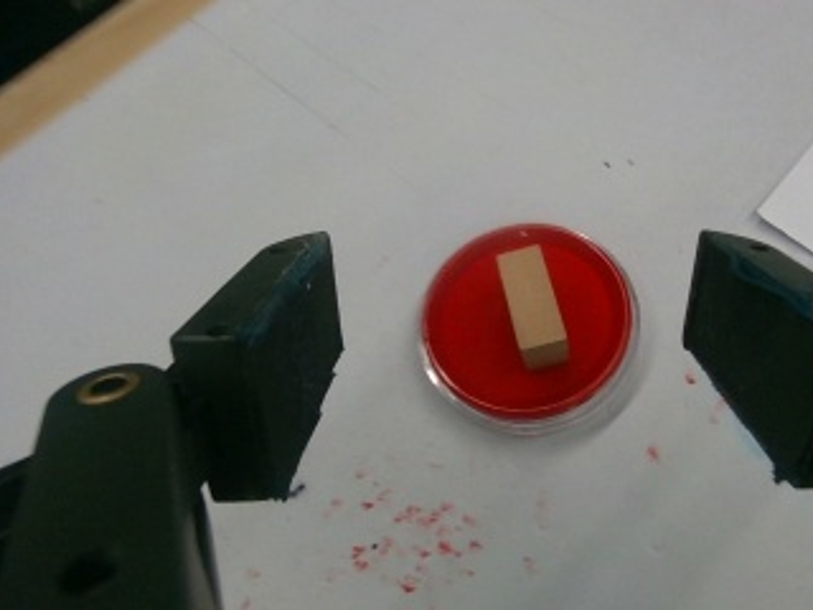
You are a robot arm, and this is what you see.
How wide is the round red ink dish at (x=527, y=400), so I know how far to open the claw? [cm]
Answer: approximately 8cm
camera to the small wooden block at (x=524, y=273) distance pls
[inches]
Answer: approximately 7in
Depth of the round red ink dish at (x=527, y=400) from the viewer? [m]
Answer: approximately 0.18m
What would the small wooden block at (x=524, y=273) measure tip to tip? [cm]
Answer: approximately 4cm
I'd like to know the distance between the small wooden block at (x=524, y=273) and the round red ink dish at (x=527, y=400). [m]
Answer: approximately 0.04m
